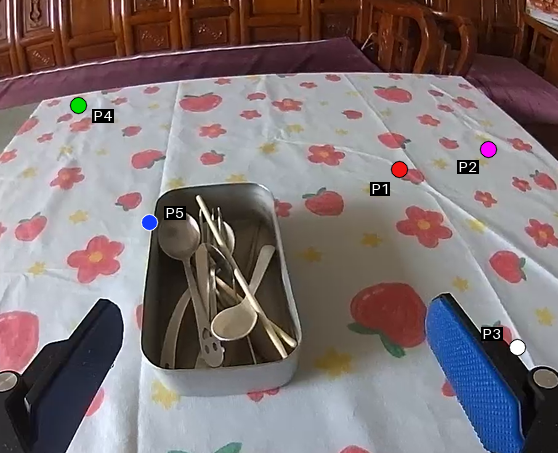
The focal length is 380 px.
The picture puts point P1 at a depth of 51.5 cm.
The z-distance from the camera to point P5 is 43.1 cm.
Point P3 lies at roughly 30.6 cm from the camera.
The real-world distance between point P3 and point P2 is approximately 38.1 cm.
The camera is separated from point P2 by 56.6 cm.
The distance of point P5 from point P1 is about 34.3 cm.
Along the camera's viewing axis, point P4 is 67.3 cm out.
